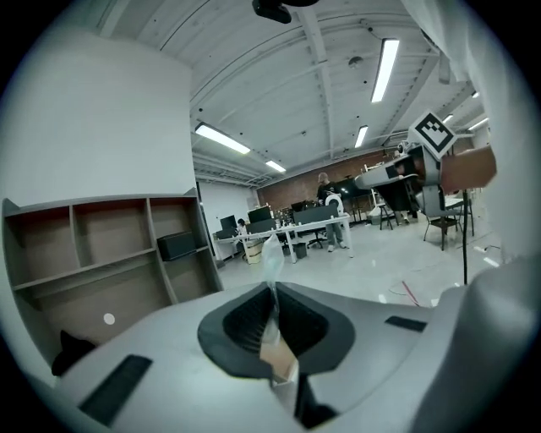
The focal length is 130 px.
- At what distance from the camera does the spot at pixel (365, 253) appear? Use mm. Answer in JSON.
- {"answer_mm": 1871}
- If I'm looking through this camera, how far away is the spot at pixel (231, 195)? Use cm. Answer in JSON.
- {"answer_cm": 466.5}
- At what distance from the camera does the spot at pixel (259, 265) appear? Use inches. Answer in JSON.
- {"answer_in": 111.3}
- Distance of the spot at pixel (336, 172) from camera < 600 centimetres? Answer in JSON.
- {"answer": true}
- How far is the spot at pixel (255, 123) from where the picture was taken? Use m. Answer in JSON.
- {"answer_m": 2.150}
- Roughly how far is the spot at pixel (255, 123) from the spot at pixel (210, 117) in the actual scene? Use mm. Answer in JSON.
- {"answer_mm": 875}
